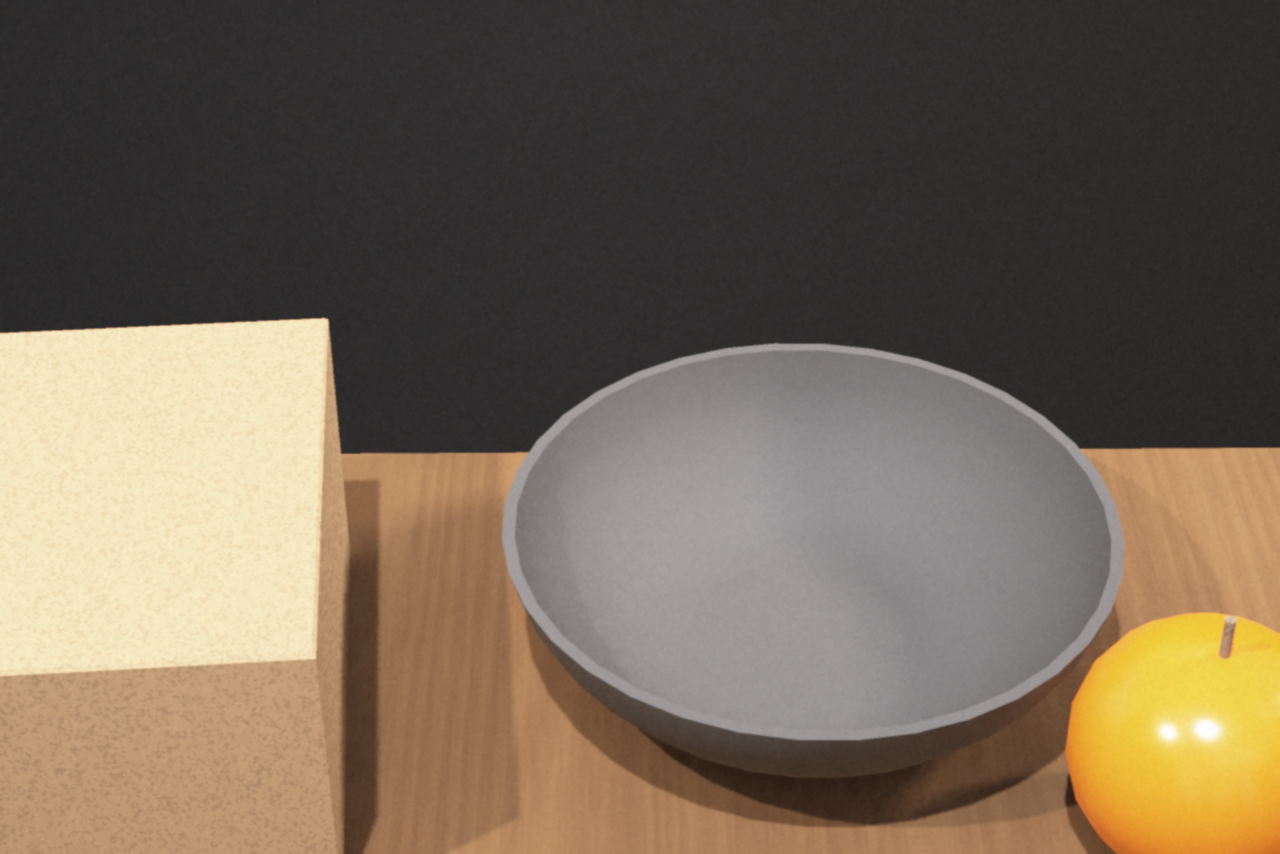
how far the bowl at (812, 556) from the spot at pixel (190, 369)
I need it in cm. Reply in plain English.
Approximately 16.6 centimetres.

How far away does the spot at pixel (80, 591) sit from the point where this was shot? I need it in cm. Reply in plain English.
51.6 centimetres or so.

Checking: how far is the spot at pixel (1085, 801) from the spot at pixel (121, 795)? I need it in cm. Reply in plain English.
Just about 20.7 centimetres.

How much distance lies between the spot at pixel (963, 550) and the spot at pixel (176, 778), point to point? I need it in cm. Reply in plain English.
The distance is about 21.3 centimetres.

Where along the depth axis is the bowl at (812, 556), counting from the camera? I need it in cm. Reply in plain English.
63.3 centimetres.

